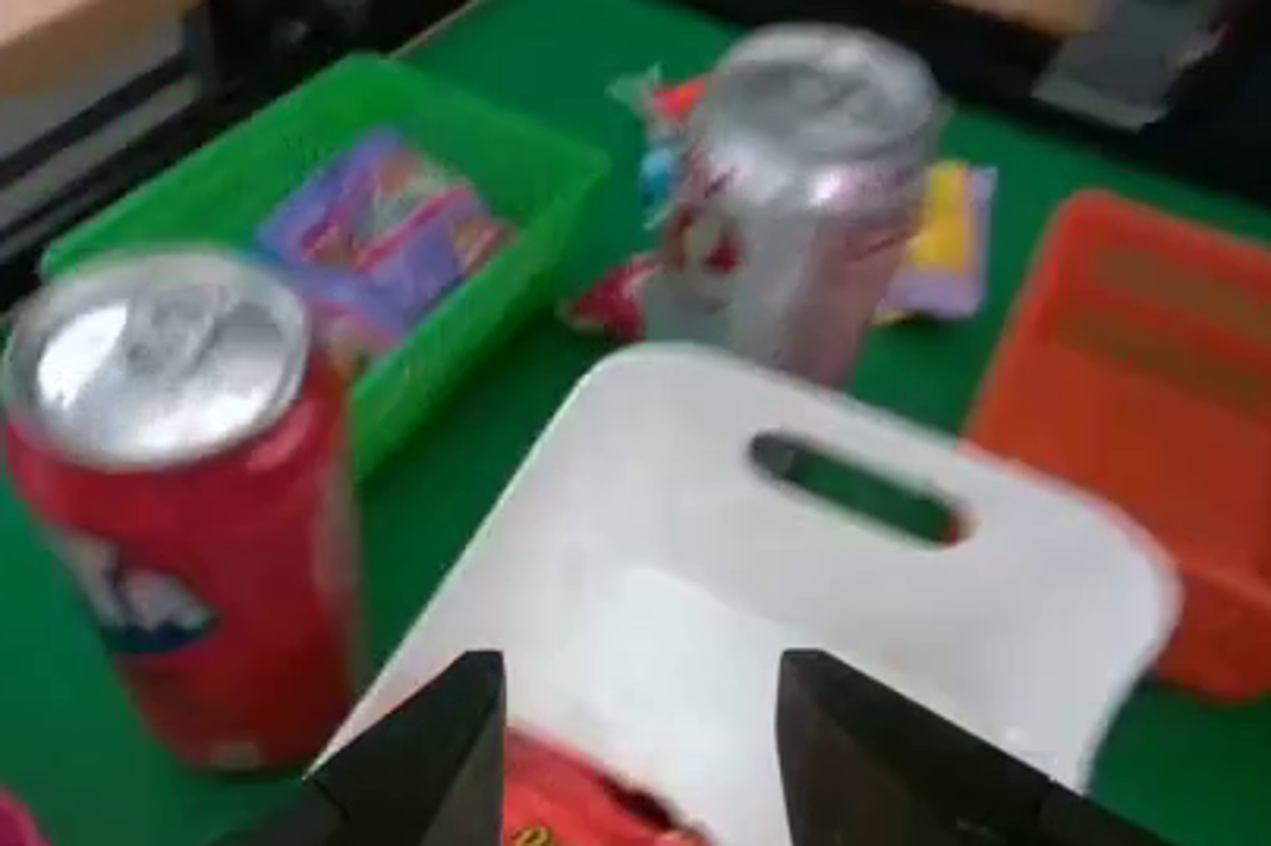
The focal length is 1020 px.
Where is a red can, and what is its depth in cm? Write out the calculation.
Pixel: (171, 385)
Edges: (42, 523), (349, 498)
Size in pixels = sqrt((349 - 42)**2 + (523 - 498)**2) = 308 px
Actual size ~ 5.7 cm
Depth = focal length * actual size / size in pixels = 1020 * 5.7 / 308 = 18.9 cm
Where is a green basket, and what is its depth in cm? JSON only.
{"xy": [536, 171], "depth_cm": 35.8}
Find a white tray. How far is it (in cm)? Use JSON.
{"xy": [652, 570], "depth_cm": 30.4}
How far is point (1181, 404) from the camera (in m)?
0.36
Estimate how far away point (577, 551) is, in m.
0.28
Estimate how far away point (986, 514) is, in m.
0.24
